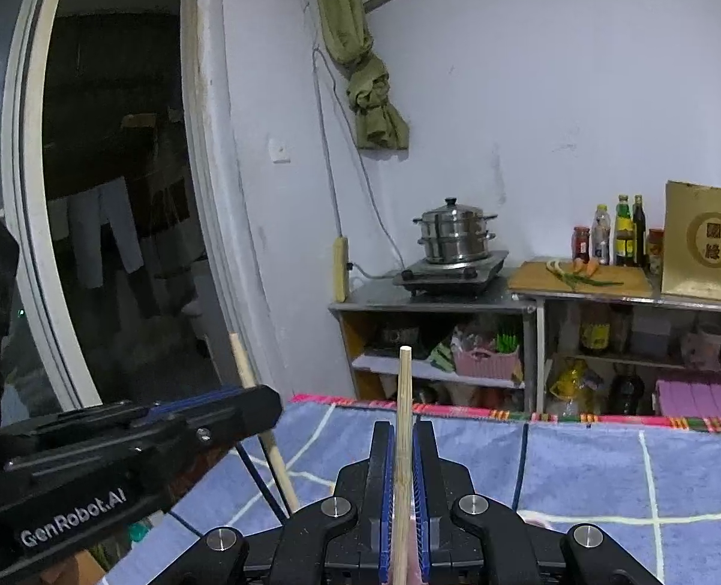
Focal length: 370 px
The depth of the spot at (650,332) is 1024 mm.
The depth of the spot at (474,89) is 1305 mm.
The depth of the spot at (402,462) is 106 mm.
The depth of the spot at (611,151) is 1069 mm.
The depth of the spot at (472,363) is 1147 mm.
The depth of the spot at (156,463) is 82 mm.
